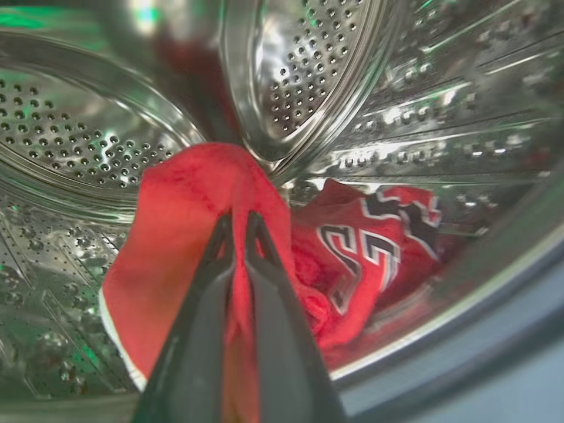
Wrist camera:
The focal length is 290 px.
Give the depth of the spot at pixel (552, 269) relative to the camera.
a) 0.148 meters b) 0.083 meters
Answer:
a
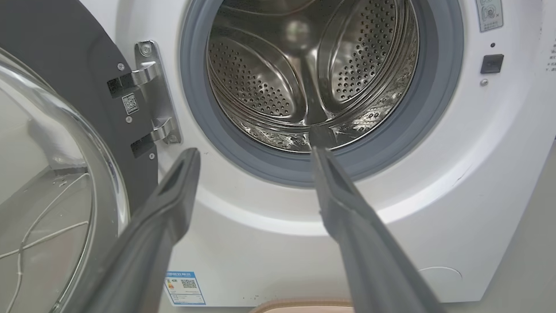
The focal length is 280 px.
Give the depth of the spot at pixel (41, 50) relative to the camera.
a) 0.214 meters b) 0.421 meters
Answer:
a
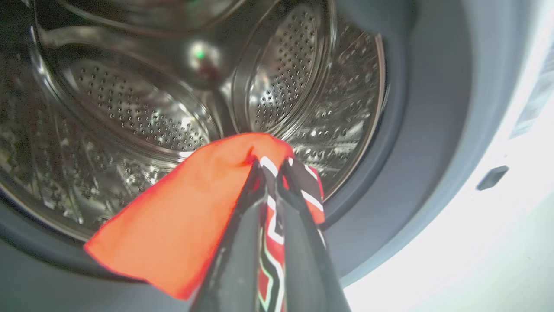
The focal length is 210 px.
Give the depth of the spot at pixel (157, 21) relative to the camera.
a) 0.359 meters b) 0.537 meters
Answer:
a
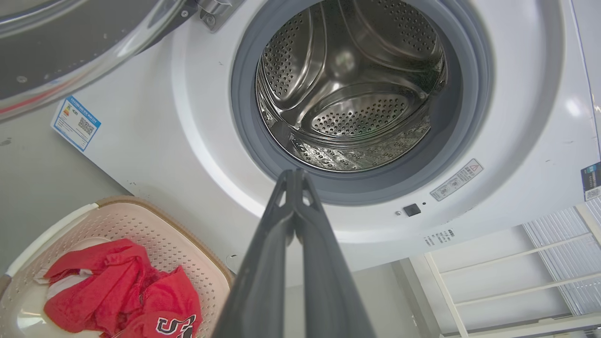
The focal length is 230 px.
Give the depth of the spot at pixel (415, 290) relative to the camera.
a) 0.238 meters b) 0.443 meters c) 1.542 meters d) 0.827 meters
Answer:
c
